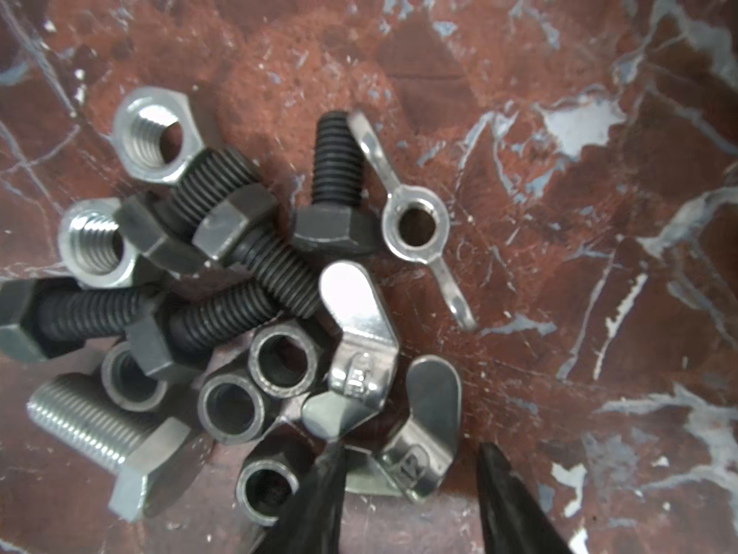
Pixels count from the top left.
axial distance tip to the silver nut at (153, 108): 3.6 cm
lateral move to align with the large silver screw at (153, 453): Left 6.9 cm
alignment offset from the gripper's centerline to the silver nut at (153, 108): Left 6.9 cm, up 8.8 cm
